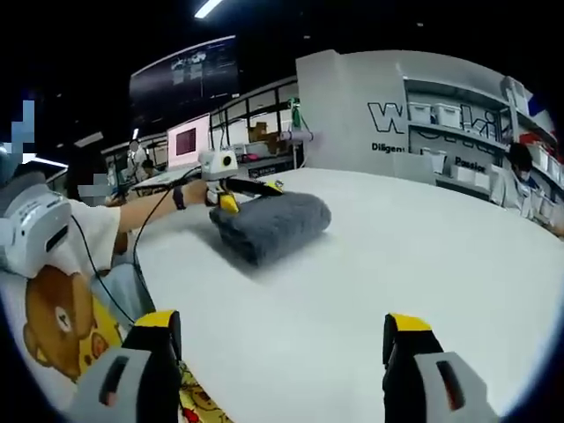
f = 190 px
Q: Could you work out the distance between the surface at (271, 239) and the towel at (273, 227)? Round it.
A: approx 2 cm
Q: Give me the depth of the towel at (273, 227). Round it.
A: It's roughly 28 cm from the lens.
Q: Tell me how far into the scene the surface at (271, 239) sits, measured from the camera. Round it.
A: It's roughly 28 cm from the lens.
